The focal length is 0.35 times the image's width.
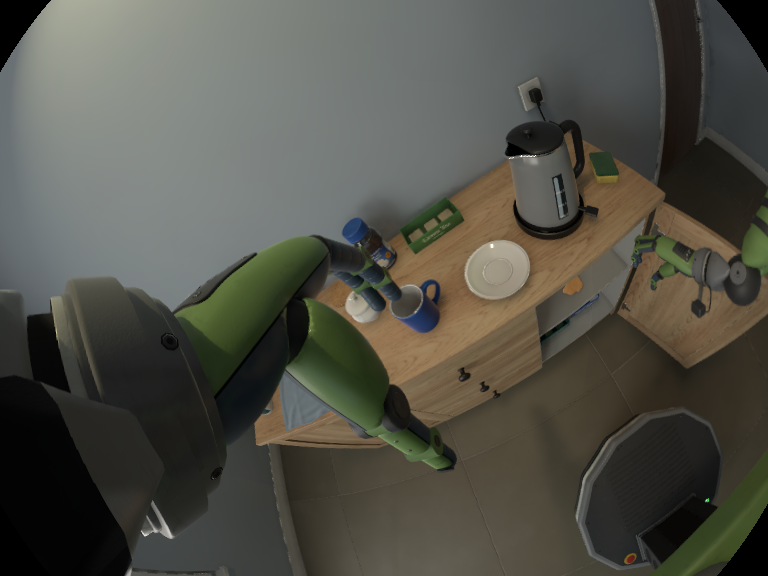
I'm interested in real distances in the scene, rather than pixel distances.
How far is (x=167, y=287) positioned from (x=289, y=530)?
177.2 cm

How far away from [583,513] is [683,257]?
86.8 centimetres

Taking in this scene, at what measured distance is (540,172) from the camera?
393mm

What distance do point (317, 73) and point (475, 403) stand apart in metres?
1.25

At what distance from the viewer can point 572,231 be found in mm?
474

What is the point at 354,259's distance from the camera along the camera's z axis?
160 mm

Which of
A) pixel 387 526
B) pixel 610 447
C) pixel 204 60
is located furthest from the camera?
pixel 387 526

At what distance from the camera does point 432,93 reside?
0.51 m

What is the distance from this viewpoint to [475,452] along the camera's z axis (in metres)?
1.03

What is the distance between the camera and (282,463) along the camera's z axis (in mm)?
1600

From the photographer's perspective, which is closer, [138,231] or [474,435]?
[138,231]

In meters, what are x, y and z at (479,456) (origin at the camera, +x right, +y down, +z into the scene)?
(0.445, 0.786, 1.010)

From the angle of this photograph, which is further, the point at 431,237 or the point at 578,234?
the point at 431,237

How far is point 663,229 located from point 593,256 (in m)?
0.31

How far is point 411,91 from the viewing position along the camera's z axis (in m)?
0.50

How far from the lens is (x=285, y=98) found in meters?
0.44

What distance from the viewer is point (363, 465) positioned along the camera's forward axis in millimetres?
1293

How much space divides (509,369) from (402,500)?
933mm

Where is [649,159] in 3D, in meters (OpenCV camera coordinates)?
(1.434, -0.694, 0.789)

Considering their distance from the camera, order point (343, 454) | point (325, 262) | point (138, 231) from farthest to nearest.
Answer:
point (343, 454), point (138, 231), point (325, 262)

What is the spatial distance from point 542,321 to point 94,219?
1441mm

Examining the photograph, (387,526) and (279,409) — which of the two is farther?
(387,526)

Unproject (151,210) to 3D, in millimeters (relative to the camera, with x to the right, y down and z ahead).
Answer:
(-619, -206, 494)
